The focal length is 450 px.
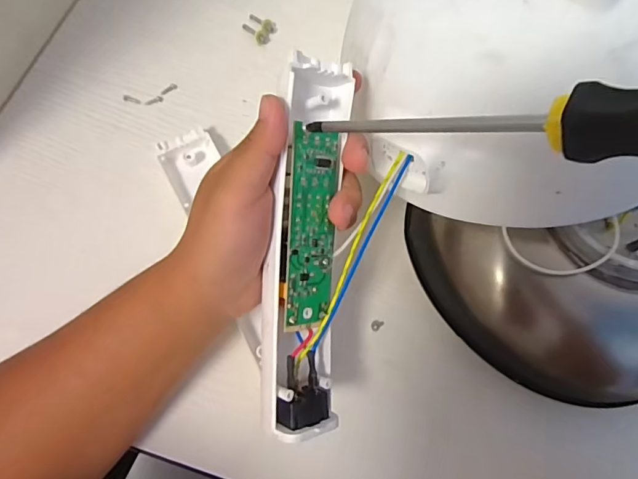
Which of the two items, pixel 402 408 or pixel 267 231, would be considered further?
pixel 402 408

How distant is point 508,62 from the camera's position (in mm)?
211

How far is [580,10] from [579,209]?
0.11 m

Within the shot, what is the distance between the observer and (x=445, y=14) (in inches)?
8.85

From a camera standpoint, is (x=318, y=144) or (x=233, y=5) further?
(x=233, y=5)

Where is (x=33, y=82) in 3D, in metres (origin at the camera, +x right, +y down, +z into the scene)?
(-0.233, -0.128, 0.370)

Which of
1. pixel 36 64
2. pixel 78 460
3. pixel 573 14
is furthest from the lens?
pixel 36 64

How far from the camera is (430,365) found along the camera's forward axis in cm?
31.7

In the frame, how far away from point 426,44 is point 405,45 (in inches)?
0.48

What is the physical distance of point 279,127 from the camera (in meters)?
0.21

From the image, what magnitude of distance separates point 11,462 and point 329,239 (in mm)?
193

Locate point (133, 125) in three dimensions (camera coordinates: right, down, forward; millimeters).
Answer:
(-148, -91, 362)

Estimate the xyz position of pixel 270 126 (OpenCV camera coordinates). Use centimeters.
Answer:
(-2.2, -5.2, 20.8)

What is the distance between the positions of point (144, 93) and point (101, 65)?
0.04 metres

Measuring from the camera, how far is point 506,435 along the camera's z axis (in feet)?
0.99

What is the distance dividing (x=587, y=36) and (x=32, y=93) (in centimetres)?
39.0

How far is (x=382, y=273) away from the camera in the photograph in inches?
13.17

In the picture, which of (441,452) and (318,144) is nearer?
(318,144)

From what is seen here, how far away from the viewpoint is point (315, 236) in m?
0.24

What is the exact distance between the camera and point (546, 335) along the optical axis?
0.31m

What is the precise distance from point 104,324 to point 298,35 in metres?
0.30

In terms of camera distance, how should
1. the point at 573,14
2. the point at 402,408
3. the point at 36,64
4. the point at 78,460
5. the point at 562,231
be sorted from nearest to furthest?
the point at 573,14
the point at 78,460
the point at 562,231
the point at 402,408
the point at 36,64

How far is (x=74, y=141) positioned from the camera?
0.35 m
